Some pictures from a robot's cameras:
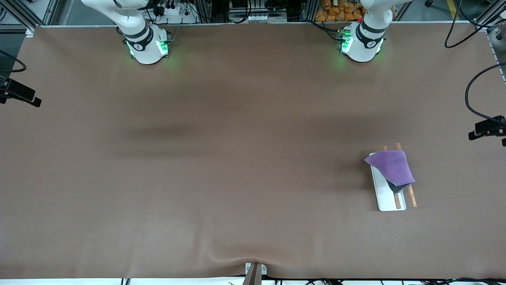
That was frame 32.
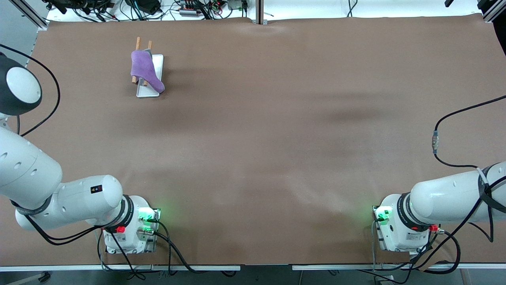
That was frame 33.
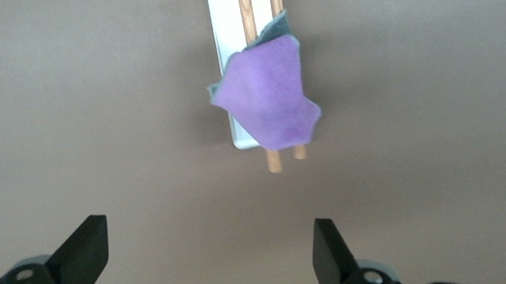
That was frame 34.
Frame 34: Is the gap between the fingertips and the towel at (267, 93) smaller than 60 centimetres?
Yes
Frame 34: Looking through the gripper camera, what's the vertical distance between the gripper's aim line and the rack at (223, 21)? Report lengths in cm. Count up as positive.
+15.6
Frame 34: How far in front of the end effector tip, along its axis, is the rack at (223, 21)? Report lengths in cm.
37.1
